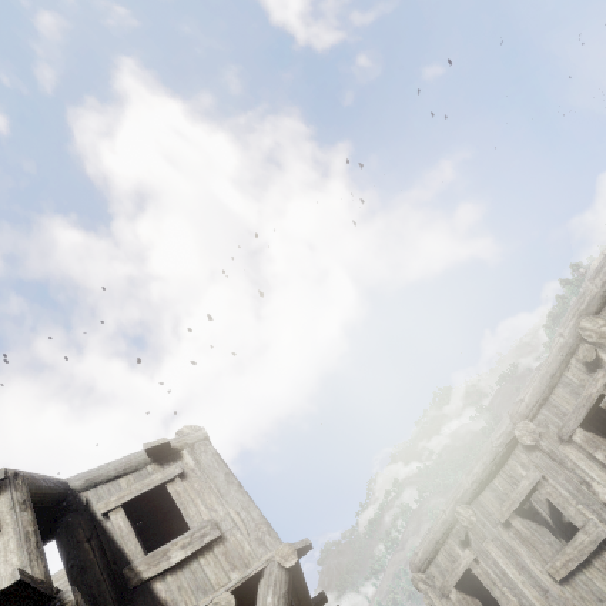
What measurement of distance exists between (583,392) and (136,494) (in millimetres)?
7359

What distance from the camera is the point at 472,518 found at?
859 cm

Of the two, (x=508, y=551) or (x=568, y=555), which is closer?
(x=568, y=555)

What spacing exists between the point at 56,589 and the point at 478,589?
364 inches

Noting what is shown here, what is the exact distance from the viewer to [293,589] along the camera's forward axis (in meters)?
6.61

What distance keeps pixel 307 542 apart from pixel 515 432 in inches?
166

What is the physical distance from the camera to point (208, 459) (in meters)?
7.51

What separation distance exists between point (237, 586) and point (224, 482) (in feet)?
5.20

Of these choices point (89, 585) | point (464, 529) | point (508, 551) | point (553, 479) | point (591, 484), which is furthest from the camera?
point (464, 529)

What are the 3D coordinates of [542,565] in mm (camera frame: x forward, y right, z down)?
(7507, 4232, 4655)

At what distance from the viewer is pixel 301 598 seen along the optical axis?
690 cm

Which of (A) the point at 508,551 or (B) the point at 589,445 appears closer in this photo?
(B) the point at 589,445

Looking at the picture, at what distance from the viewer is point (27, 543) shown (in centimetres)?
455

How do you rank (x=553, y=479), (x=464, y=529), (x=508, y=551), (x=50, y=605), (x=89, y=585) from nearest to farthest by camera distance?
(x=50, y=605)
(x=89, y=585)
(x=553, y=479)
(x=508, y=551)
(x=464, y=529)

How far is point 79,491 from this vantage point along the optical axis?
7.40 metres

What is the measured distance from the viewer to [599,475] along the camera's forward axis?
22.6ft

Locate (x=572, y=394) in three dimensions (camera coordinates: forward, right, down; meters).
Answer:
(7.29, 4.50, 1.55)

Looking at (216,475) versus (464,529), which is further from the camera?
(464,529)

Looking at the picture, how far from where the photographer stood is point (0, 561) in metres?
4.38

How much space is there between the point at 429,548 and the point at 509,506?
229cm

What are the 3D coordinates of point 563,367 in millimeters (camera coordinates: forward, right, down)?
(7386, 4390, 1112)

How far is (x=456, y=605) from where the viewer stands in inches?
344

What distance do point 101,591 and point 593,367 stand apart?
26.2ft
